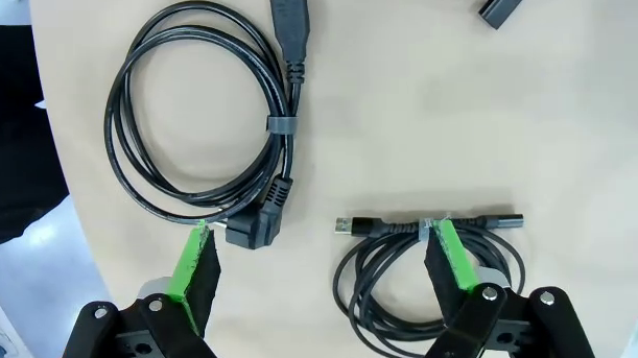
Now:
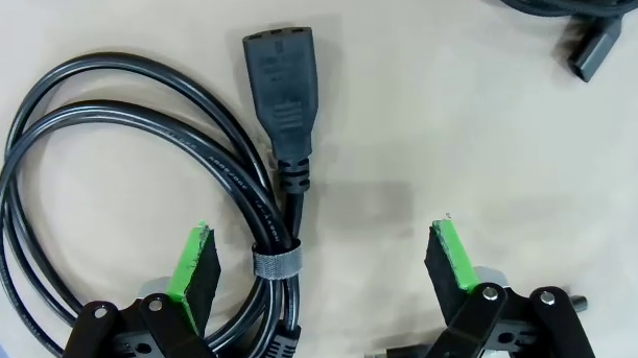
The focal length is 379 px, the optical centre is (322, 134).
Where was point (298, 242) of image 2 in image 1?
[294, 115]
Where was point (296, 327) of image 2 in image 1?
[289, 177]
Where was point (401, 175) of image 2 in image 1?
[362, 82]
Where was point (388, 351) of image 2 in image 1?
[355, 219]
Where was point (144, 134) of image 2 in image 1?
[214, 46]
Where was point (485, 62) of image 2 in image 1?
[416, 13]
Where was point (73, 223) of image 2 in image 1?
[161, 104]
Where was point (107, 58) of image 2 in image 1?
[195, 3]
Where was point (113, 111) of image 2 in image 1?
[198, 31]
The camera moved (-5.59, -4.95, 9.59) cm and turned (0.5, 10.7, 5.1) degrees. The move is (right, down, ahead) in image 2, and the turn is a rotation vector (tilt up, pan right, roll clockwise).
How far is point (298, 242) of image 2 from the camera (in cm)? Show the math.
Match in image 1: (294, 115)
Lens distortion: small
Corrected for the turn = (294, 115) rotated by (-0.5, -10.7, -5.1) degrees = (220, 124)
Parallax in y = 124 − 242 = -118 px
Pixels from centre = 124 − 134 = -10 px
Depth = (focal length × move down − pixels from centre × move ahead) / parallax = (379 × (-4.95) − (-10) × 9.59) / (-118) = (-1876.05 − (-95.9)) / (-118) = -1780.15 / (-118) = 15.1 cm
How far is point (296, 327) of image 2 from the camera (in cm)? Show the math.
Match in image 1: (289, 177)
Lens distortion: too large to triangulate
Depth by eye ≈ 15.2 cm
